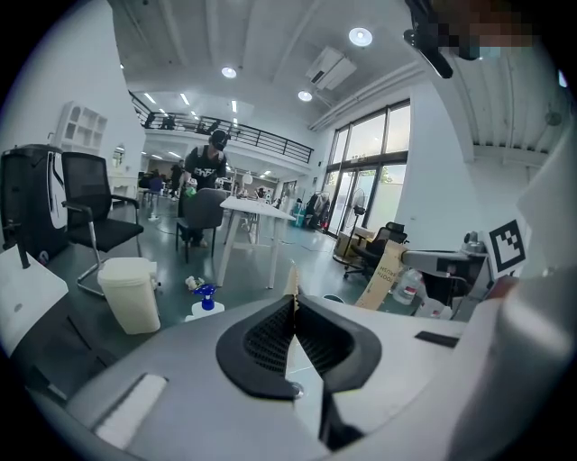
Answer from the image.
(1) Camera-to-pixel (389, 191) range?
1. 4.8 feet 2. 2.5 feet 3. 9.1 feet
Solution: 3
(2) camera to pixel (271, 182) distance pls
1. 25.3 feet 2. 42.8 feet
Solution: 1
(3) Using depth, how far is pixel (197, 171) from pixel (239, 135)?
1. 26.9 feet 2. 7.3 feet 3. 11.3 feet 4. 17.4 feet
Solution: 4
(4) Camera distance of pixel (197, 171)?
1. 1.5 feet 2. 4.2 feet 3. 7.0 feet 4. 2.5 feet
Solution: 2
